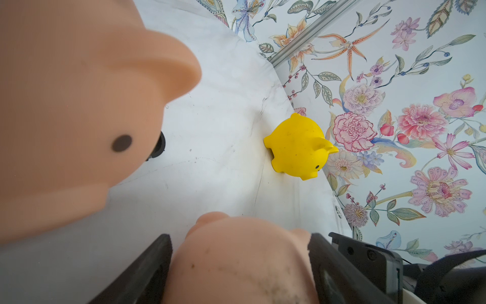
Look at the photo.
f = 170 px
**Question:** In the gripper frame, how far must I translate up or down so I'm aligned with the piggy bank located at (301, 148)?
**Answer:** 4.5 cm down.

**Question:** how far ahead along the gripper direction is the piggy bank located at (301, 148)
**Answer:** About 20.1 cm.

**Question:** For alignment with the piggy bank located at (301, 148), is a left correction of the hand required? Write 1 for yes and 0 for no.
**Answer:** 0

